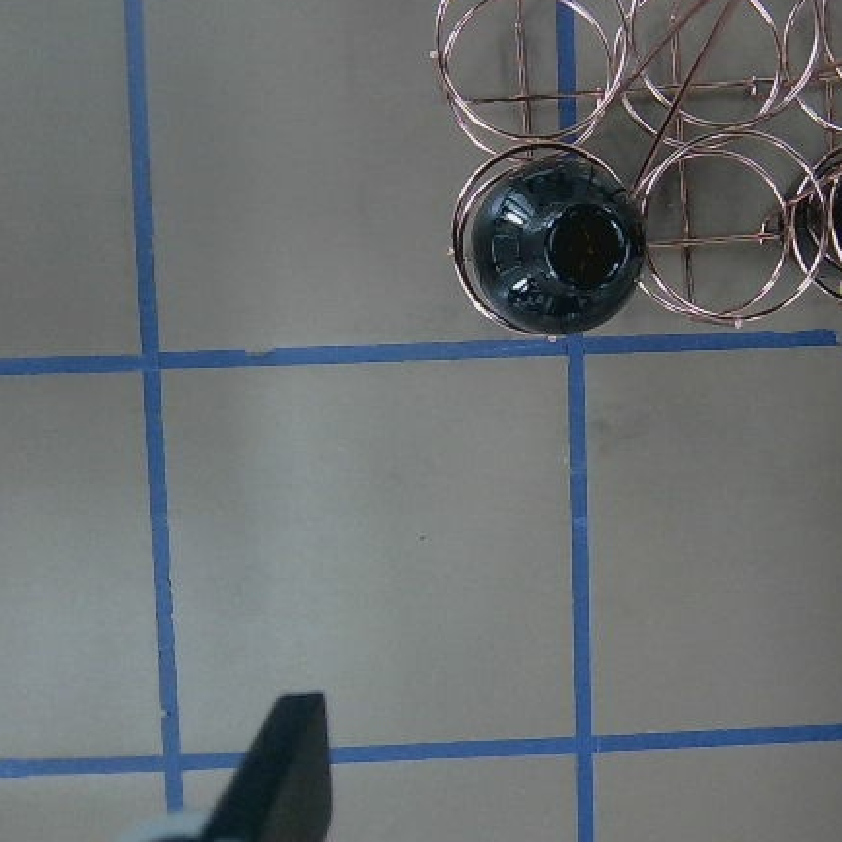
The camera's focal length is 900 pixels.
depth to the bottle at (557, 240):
26.5cm
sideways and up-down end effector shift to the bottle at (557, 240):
left: 0.4cm / up: 8.9cm
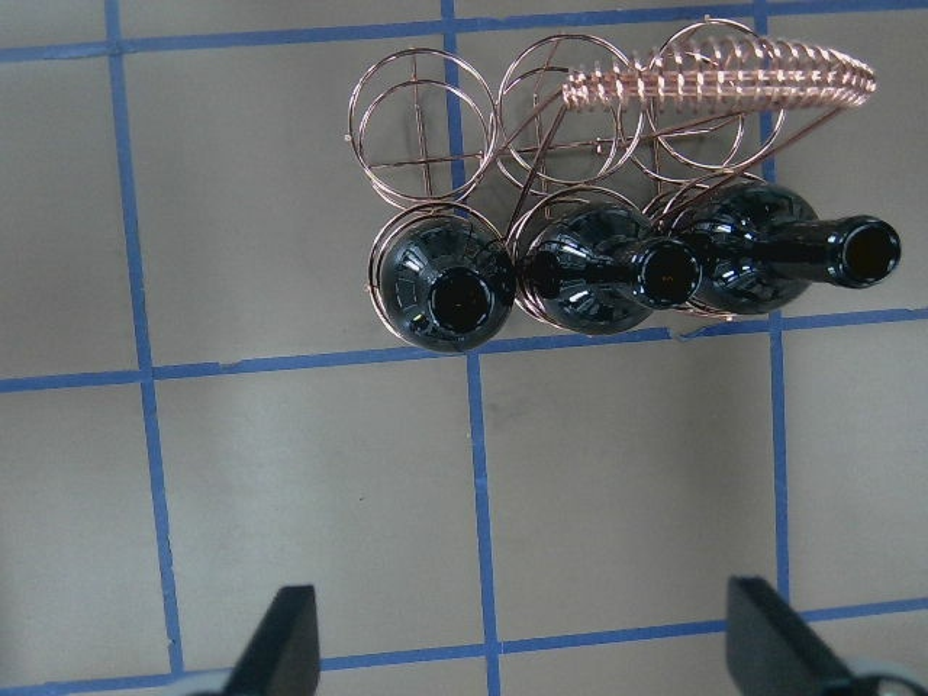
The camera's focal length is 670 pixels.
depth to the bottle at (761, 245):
32.5cm
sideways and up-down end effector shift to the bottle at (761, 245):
right: 13.1cm / up: 9.3cm
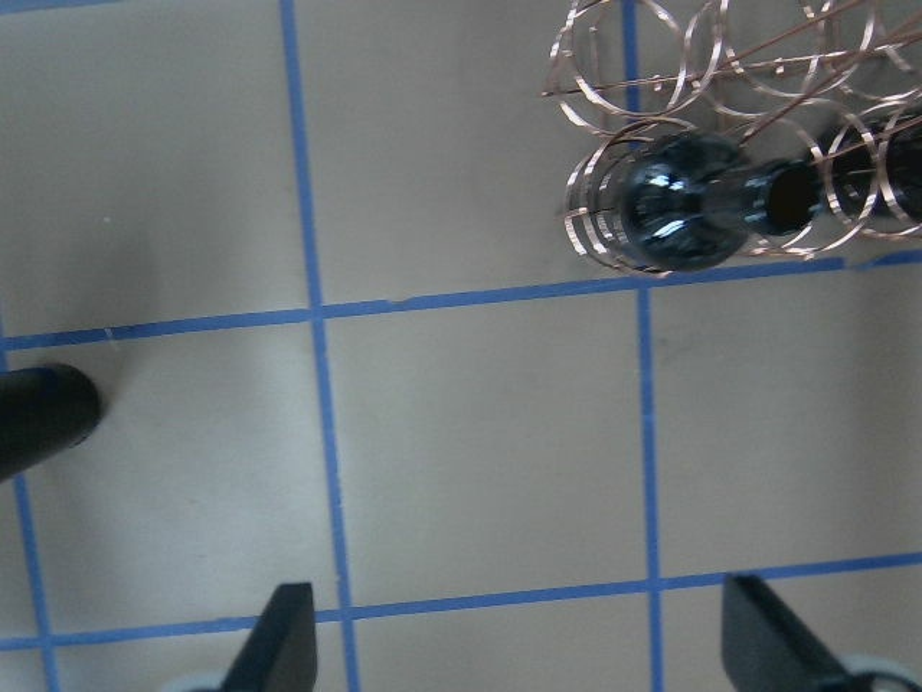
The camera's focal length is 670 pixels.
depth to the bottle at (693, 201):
30.4cm
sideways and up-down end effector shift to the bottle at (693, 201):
right: 9.2cm / up: 11.1cm
